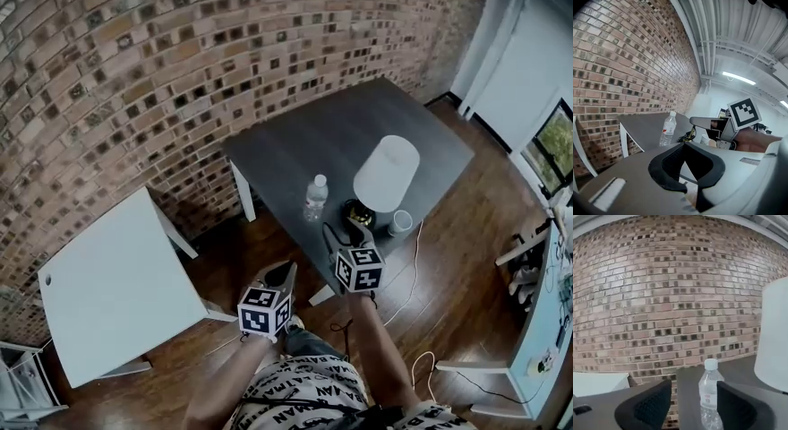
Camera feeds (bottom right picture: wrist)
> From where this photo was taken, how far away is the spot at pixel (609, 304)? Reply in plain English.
I'd say 71.3 cm.
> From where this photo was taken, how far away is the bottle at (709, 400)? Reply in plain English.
I'd say 18.2 cm.
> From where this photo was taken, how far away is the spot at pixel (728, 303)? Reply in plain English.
I'd say 76.2 cm.
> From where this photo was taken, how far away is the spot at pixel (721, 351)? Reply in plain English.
I'd say 73.0 cm.
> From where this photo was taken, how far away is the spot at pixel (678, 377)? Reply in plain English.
I'd say 57.6 cm.
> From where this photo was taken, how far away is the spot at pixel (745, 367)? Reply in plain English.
I'd say 53.4 cm.
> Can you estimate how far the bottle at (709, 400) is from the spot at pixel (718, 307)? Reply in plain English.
Close to 69.3 cm.
